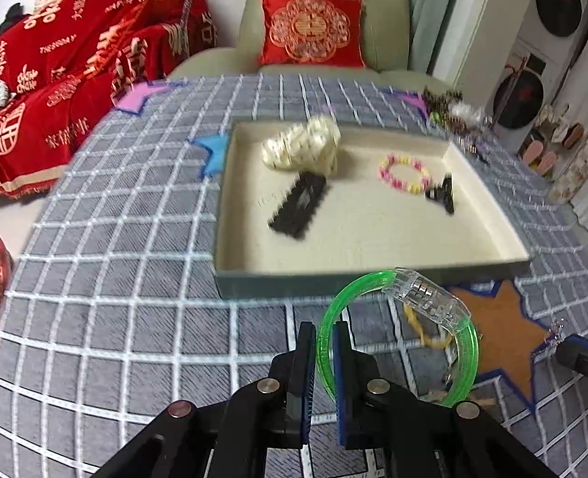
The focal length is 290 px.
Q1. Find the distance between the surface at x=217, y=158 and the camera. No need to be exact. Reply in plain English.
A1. In camera coordinates, the surface at x=217, y=158 has a depth of 12 in.

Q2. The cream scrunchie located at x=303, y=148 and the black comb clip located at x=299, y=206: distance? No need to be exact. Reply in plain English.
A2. As the crow flies, the cream scrunchie located at x=303, y=148 to the black comb clip located at x=299, y=206 is 2 in.

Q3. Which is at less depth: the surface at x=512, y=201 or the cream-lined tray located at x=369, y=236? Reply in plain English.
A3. Out of the surface at x=512, y=201 and the cream-lined tray located at x=369, y=236, closest to the camera is the cream-lined tray located at x=369, y=236.

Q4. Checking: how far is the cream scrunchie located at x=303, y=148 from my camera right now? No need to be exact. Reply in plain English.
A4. The cream scrunchie located at x=303, y=148 is at a depth of 10 in.

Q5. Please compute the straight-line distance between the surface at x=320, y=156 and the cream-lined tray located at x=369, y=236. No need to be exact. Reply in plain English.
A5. Measured point to point, the surface at x=320, y=156 and the cream-lined tray located at x=369, y=236 are 3 in apart.

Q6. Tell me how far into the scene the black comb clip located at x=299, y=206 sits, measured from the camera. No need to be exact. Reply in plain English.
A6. The black comb clip located at x=299, y=206 appears at a camera distance of 10 in.

